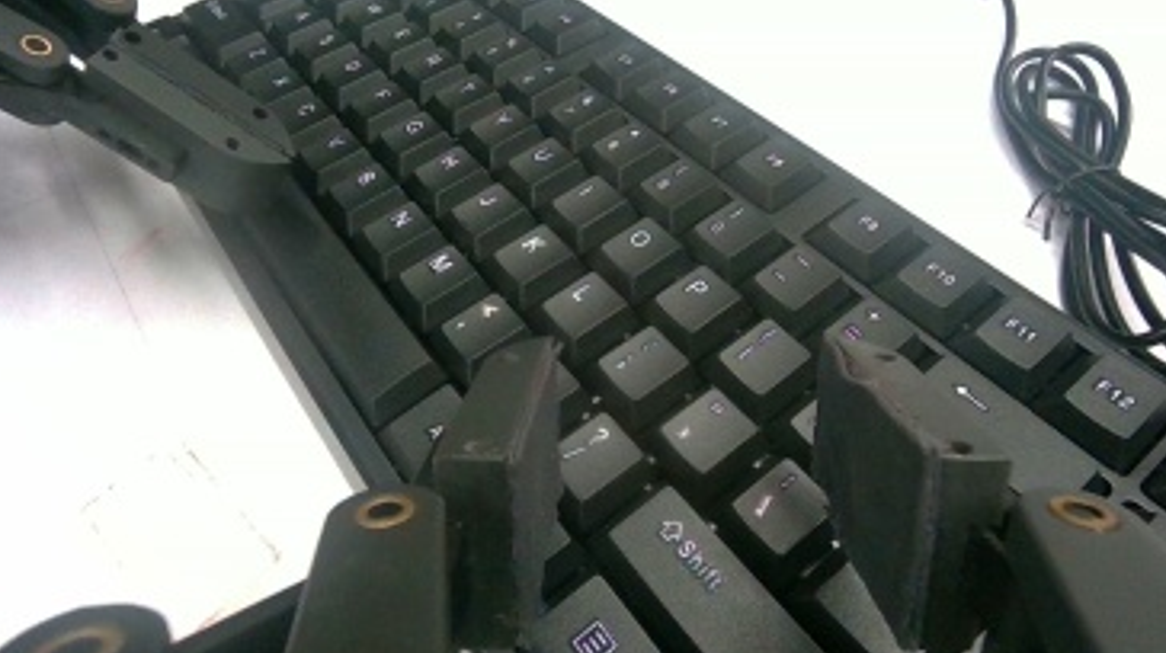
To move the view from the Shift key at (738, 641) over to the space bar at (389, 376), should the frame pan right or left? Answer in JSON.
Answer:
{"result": "left"}
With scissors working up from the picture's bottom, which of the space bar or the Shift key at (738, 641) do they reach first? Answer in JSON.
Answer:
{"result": "the Shift key"}
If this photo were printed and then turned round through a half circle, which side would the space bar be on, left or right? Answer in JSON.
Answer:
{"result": "right"}
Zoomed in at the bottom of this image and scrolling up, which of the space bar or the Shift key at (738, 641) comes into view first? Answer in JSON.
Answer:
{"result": "the Shift key"}
